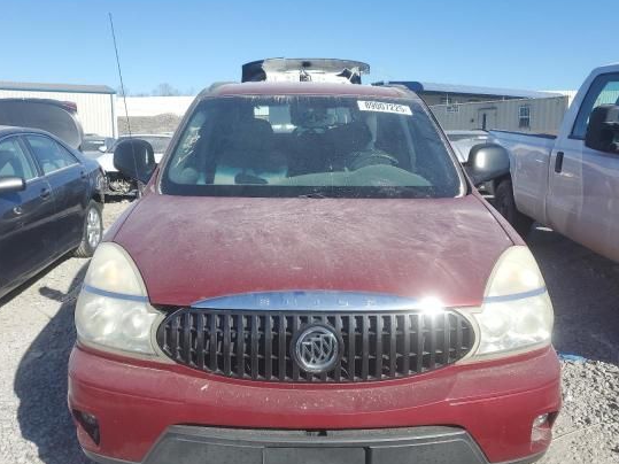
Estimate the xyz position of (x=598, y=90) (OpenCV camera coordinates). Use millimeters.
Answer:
(2523, -1236, 4983)

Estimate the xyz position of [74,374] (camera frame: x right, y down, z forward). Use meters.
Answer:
(-0.85, 0.52, 2.04)

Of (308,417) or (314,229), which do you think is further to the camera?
(314,229)

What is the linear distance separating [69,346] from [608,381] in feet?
11.4

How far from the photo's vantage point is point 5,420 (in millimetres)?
2964

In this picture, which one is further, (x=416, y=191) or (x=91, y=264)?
(x=416, y=191)

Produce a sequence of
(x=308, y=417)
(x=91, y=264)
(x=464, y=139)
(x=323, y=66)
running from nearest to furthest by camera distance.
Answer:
(x=308, y=417) → (x=91, y=264) → (x=323, y=66) → (x=464, y=139)

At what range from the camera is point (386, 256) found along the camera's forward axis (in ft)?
7.02

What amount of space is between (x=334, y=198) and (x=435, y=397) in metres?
1.19

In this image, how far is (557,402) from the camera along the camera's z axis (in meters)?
2.07

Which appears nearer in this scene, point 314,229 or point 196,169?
point 314,229

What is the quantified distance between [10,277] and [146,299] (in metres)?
3.00

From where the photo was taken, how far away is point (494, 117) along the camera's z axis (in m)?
29.2

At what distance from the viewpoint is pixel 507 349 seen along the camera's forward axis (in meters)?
2.05

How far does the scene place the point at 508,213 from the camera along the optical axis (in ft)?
22.2

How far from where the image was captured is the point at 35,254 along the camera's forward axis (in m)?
4.88

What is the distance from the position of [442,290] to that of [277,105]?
1.83 m

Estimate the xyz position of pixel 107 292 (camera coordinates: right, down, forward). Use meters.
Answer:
(-0.75, 0.23, 2.11)

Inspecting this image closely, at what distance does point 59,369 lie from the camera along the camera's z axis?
3.52 meters

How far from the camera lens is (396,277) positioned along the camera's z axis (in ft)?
6.64

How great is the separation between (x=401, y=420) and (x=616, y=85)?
4.09 m

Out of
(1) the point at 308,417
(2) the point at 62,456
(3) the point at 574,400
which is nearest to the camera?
(1) the point at 308,417

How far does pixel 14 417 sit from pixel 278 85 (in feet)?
8.13
